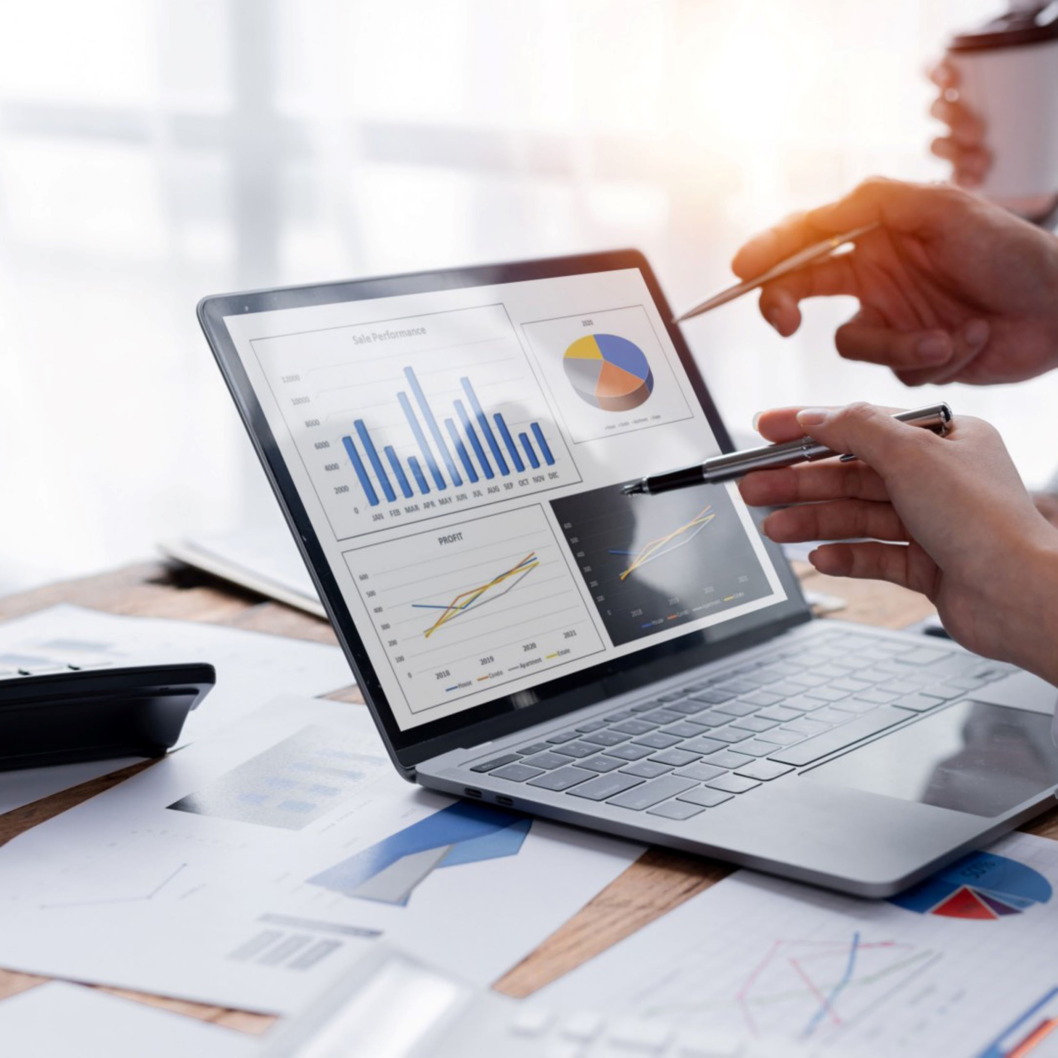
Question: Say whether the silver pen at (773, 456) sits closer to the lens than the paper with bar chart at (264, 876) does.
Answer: No.

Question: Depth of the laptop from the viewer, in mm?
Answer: 781 millimeters.

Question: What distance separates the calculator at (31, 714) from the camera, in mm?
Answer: 693 millimeters.

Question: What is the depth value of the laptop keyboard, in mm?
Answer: 724 millimeters.

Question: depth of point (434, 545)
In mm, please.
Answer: 741 millimeters.

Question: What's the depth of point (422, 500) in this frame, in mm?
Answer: 747 millimeters.

